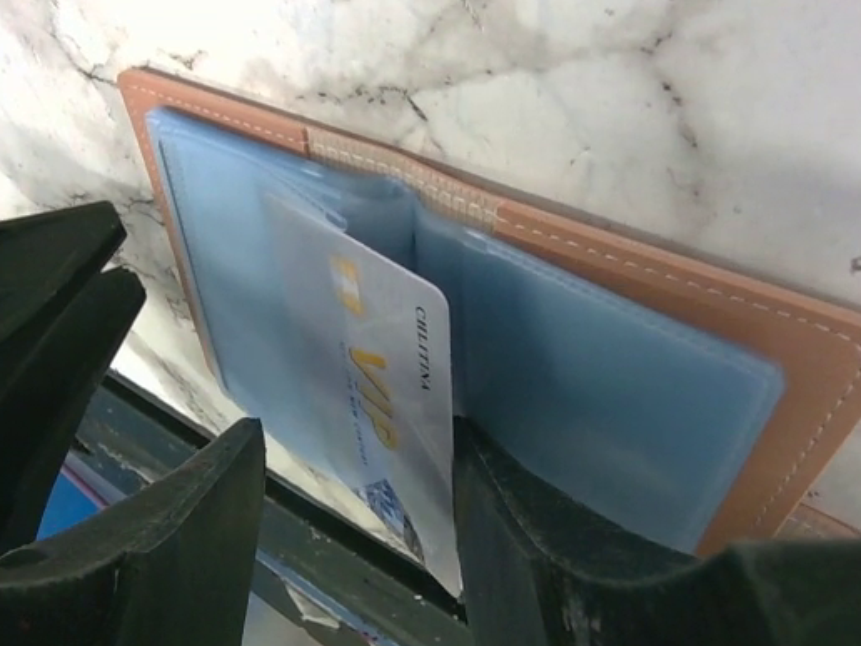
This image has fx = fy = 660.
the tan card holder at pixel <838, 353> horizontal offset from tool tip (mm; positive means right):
69
